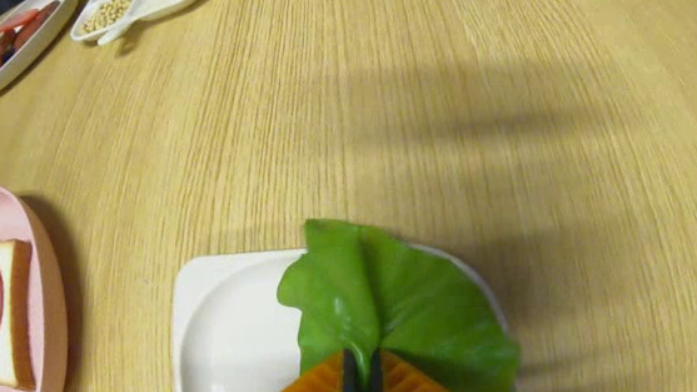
So how far away from us is the green leaf located at (394, 303) in this picture?
a: 14 cm
b: 21 cm
Answer: a: 14 cm
i need the depth for the spot at (274, 340)
a: 16 cm
b: 8 cm
Answer: a: 16 cm
Straight-line distance, the white tray located at (223, 338) to the spot at (230, 143)?
a: 35 cm
b: 60 cm
c: 21 cm
d: 12 cm
Answer: d: 12 cm
Estimate the camera's range to the white tray located at (223, 338).
a: 9 cm
b: 5 cm
c: 3 cm
d: 16 cm
Answer: d: 16 cm
Can you tell how far the spot at (230, 143) is from the camera?
a: 35 cm
b: 22 cm
Answer: b: 22 cm
the spot at (423, 301) further than 9.4 cm from cam
a: No
b: Yes
Answer: b: Yes
closest to cam between the spot at (93, 69) and the spot at (366, 322)?
a: the spot at (93, 69)
b: the spot at (366, 322)
Answer: b: the spot at (366, 322)
Is the spot at (114, 30) nearer the camera than the spot at (611, 355) is?
a: Yes
b: No
Answer: b: No
